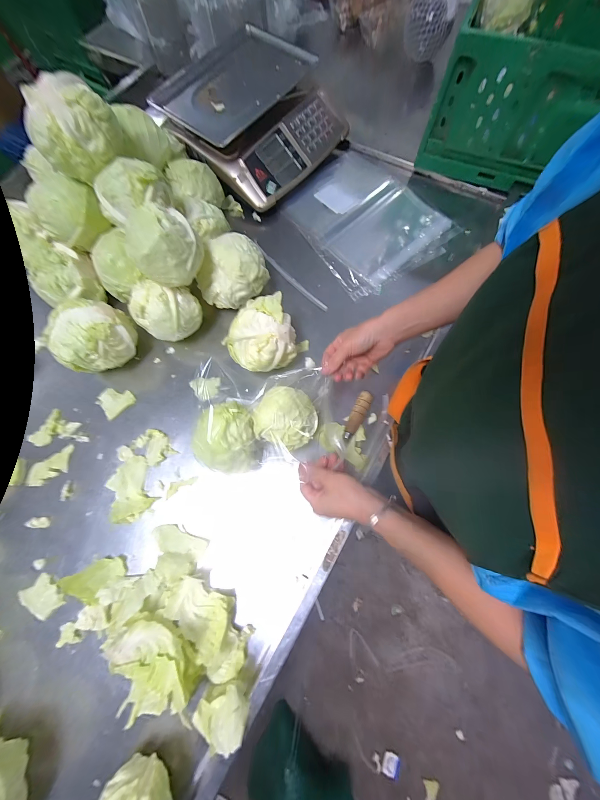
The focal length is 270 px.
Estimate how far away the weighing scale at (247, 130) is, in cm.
64.9
